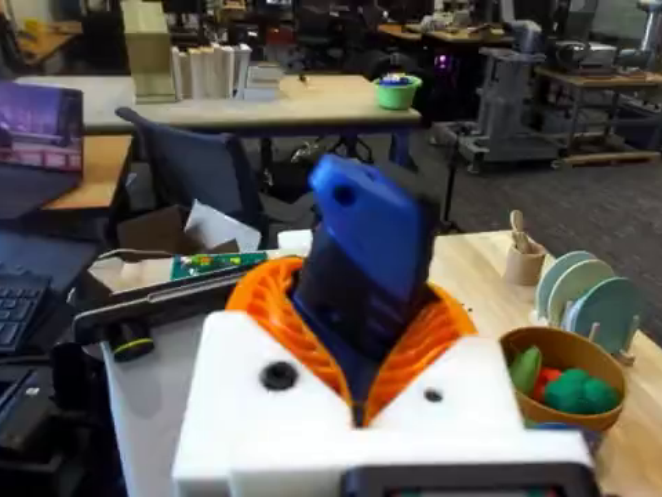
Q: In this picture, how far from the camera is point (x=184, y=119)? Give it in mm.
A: 2050 millimetres
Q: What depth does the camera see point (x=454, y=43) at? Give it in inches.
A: 164.1 inches
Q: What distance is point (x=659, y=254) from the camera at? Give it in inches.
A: 112.8 inches
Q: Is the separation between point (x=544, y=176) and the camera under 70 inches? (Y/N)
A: N
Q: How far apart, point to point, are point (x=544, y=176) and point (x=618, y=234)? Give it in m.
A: 0.985 metres
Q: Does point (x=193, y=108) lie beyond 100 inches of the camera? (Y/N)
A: N
